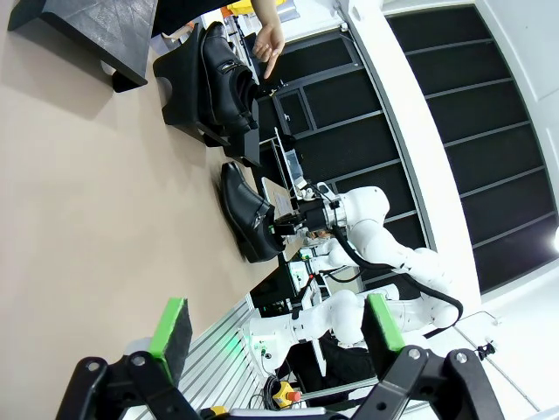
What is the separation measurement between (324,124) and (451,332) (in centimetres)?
358.0

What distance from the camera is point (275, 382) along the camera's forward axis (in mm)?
1030

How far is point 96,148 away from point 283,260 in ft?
5.68

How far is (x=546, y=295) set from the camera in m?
3.25

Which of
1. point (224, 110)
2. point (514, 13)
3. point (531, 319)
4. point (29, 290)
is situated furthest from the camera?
point (514, 13)

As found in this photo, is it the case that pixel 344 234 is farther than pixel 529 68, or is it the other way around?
pixel 529 68

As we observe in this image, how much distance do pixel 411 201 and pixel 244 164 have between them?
3.91 metres

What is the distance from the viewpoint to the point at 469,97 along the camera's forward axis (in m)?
4.19

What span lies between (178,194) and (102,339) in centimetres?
33.5

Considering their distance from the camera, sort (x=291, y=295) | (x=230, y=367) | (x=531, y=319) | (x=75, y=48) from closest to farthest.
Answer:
(x=75, y=48), (x=230, y=367), (x=291, y=295), (x=531, y=319)

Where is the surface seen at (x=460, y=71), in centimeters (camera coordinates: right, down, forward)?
(299.3, -235.9, 424.5)

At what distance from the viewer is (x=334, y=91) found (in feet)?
15.81

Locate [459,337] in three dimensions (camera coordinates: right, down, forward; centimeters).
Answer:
(232.1, 156.9, 339.8)

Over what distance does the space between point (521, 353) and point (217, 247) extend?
3.66 meters

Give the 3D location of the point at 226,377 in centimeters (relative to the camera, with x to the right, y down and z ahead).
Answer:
(-14.3, 44.4, 78.2)

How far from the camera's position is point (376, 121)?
464.8 cm

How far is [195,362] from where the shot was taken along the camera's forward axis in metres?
0.68

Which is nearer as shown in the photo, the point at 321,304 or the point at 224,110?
the point at 224,110

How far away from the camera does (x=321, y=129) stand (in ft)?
15.65

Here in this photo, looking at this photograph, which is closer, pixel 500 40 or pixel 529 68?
pixel 529 68

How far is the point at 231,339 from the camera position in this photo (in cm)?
90.3

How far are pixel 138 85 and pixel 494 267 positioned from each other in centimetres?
501.0

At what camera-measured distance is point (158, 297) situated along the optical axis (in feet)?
1.34
